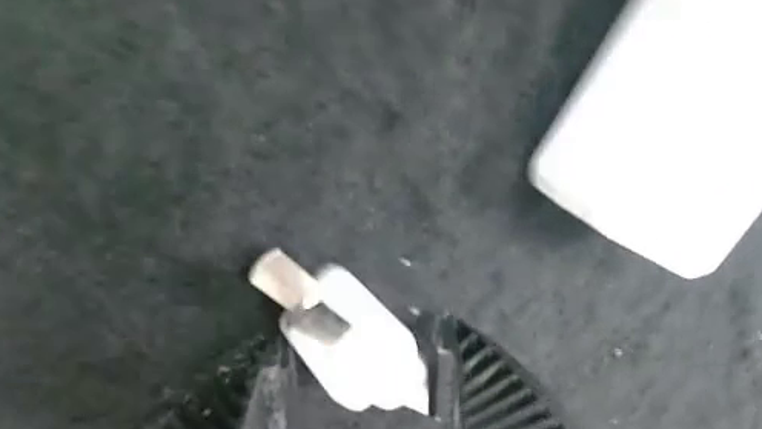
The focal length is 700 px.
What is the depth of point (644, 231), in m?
0.11
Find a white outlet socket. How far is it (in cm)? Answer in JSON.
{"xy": [690, 103], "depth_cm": 10.3}
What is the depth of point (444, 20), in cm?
9.8
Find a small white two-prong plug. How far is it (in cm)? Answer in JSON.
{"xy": [357, 339], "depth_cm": 11.5}
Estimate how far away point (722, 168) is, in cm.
10.5
